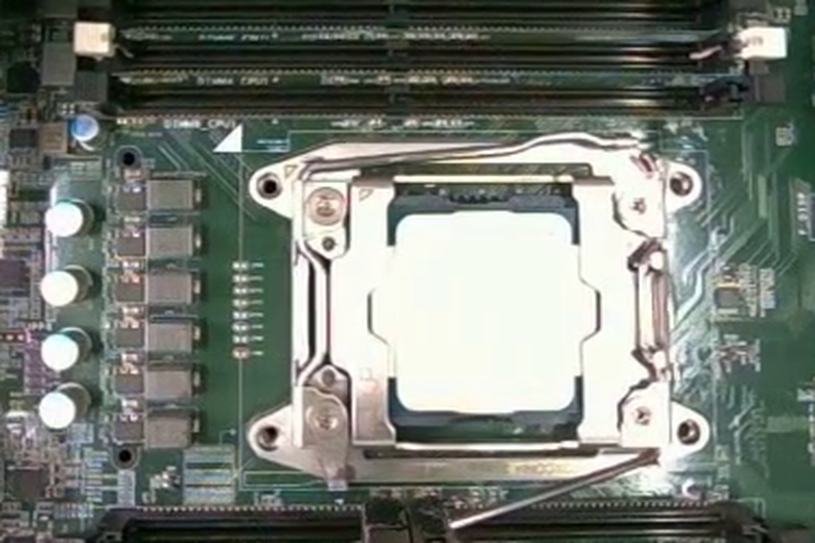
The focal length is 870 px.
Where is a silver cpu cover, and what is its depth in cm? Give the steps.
Location: (509, 302)
Endpoints: (292, 315), (668, 304)
Apparent size = √((668 − 292)² + (315 − 304)²) = 376 px
Real size ≈ 8.3 cm
Distance from the camera = focal length × real size / apparent size = 870 × 8.3 / 376 = 19.2 cm
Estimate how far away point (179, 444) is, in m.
0.184
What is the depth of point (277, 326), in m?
0.193
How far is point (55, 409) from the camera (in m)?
0.183
